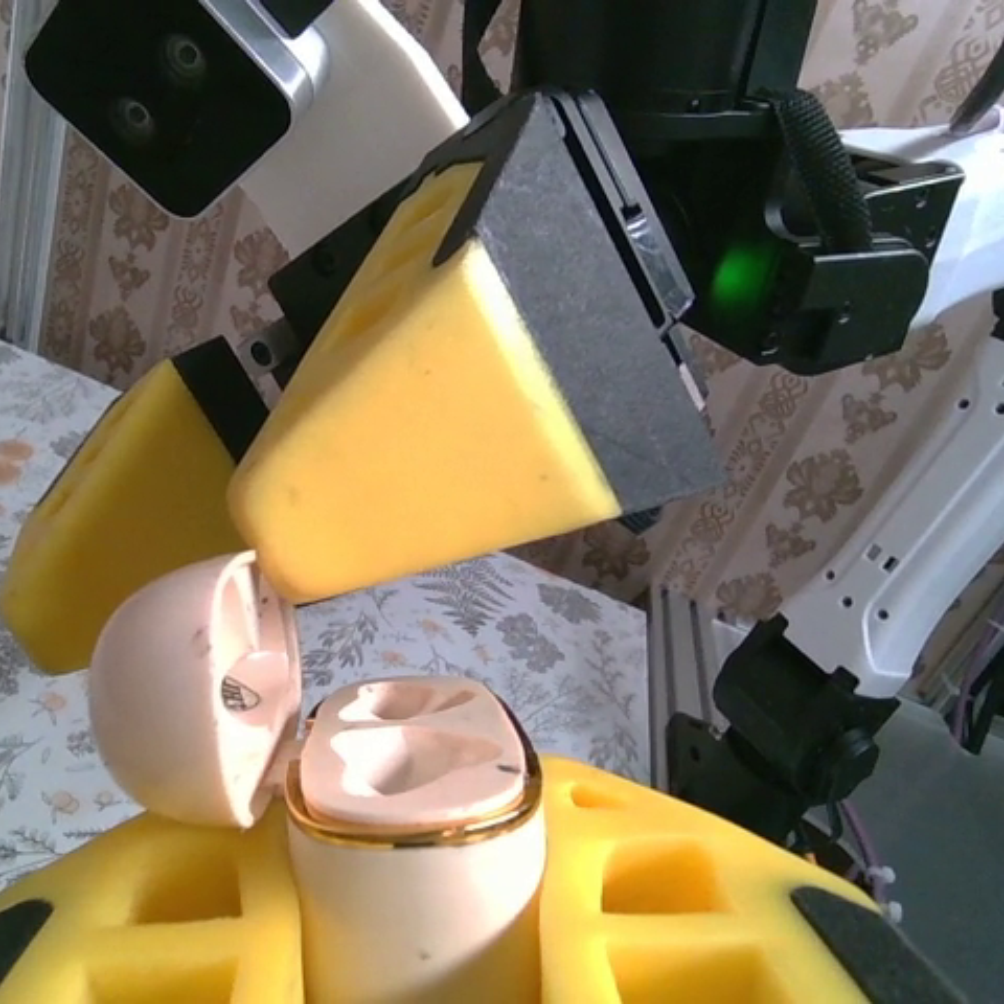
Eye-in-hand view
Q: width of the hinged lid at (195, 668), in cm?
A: 1.9 centimetres
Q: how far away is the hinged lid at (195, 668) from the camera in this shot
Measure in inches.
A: 2.7 inches
